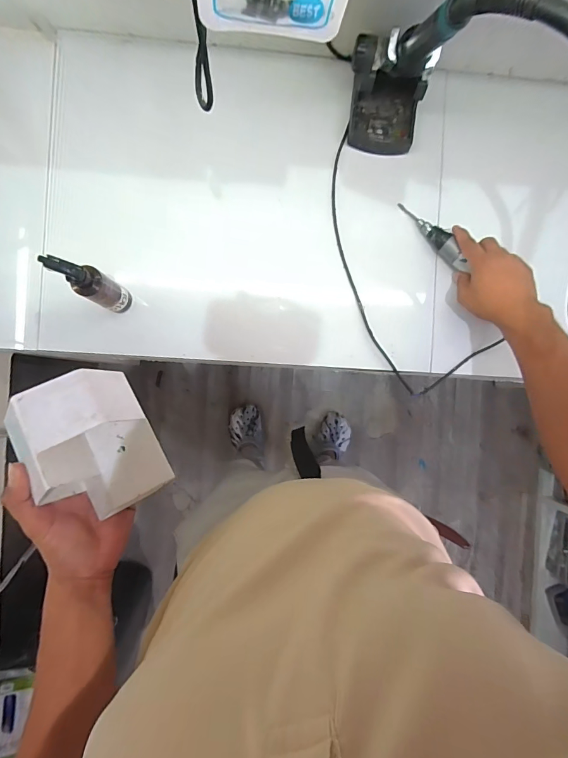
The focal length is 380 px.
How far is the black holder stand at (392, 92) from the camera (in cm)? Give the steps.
Edge pixels: (388, 36), (388, 156)
Real size ~ 16.9 cm
Apparent size = 156 - 36 = 120 px
Distance = focal length * real size / apparent size = 380 * 16.9 / 120 = 53.5 cm
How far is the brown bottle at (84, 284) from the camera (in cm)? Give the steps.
Edge pixels: (37, 257), (131, 304)
Real size ~ 13.5 cm
Apparent size = sqrt((131 - 37)**2 + (304 - 257)**2) = 105 px
Distance = focal length * real size / apparent size = 380 * 13.5 / 105 = 48.9 cm
